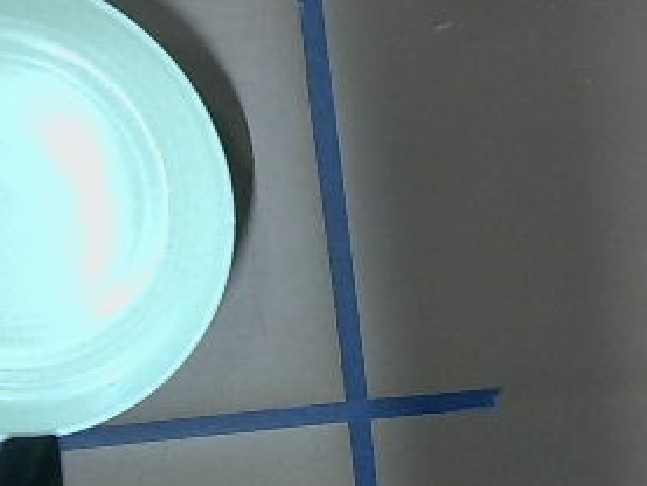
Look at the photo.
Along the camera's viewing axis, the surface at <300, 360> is forty-eight centimetres out.
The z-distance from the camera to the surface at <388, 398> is forty-eight centimetres.
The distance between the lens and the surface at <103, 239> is forty-five centimetres.
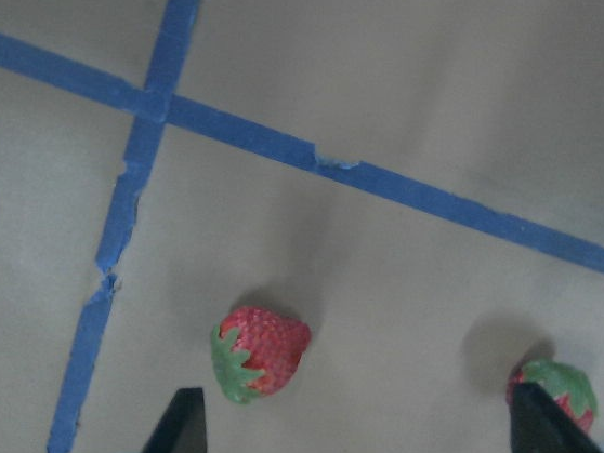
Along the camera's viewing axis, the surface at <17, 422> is twenty centimetres out.
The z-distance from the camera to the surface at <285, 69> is sixteen centimetres.
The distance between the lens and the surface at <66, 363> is nineteen centimetres.
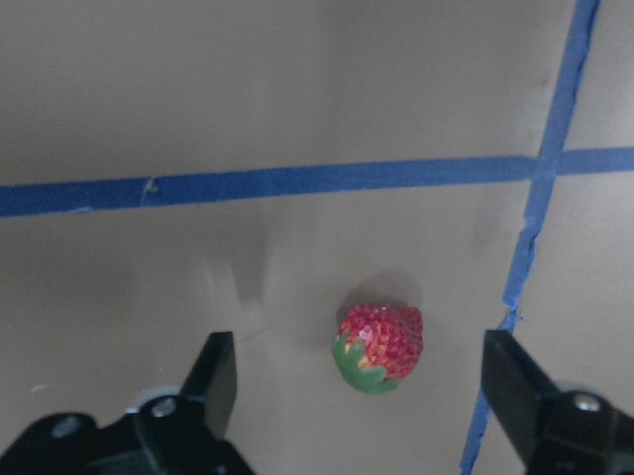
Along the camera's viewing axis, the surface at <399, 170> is sixteen centimetres out.
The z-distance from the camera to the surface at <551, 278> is twenty centimetres.
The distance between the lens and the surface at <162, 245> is fifteen centimetres.
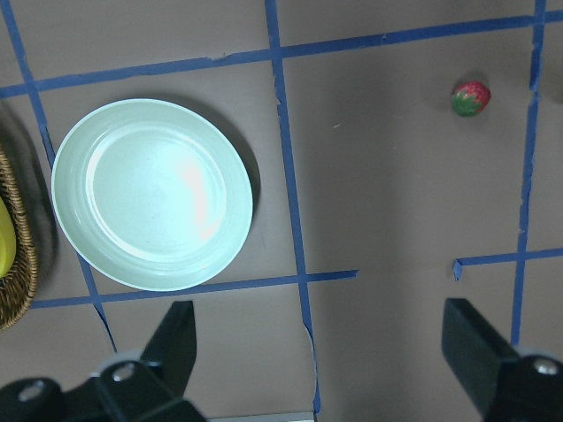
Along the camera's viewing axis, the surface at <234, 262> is forty-six centimetres out.
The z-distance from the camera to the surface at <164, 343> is eleven centimetres.
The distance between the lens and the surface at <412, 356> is forty-nine centimetres.
